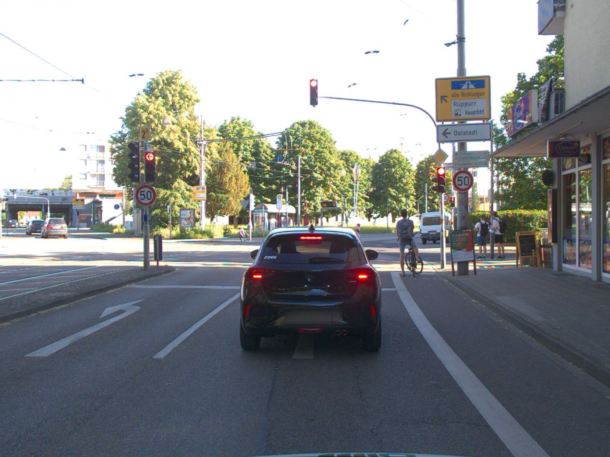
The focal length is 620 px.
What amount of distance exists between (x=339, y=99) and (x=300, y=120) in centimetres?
5754

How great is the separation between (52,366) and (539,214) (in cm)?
3374

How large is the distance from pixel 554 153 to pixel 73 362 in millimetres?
11047

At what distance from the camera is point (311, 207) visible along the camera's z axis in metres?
76.3

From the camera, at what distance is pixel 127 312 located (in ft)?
34.0

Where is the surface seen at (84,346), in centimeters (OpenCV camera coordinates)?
(-264, 135, 754)

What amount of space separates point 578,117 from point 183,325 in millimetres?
8046

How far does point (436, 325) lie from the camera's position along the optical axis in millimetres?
9194

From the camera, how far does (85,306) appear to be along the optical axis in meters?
11.3

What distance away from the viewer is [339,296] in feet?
22.7

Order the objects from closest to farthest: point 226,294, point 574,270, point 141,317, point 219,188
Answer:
1. point 141,317
2. point 226,294
3. point 574,270
4. point 219,188

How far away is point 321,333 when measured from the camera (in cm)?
685

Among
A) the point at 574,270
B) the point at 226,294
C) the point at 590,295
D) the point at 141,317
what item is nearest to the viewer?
the point at 141,317

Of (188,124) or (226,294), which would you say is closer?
(226,294)

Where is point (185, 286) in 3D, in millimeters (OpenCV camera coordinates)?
(-2767, 1281, 14487)

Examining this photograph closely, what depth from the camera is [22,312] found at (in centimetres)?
969

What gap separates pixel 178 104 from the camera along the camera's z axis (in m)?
58.3

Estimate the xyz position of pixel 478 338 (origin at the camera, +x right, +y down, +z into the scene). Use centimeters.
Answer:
(233, 141, 817)

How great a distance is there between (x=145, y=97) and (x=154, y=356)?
5495cm

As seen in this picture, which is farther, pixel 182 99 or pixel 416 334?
pixel 182 99

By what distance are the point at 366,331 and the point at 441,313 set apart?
3.86 metres

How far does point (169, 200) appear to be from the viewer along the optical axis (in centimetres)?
5950

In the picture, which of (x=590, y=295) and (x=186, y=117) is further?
(x=186, y=117)
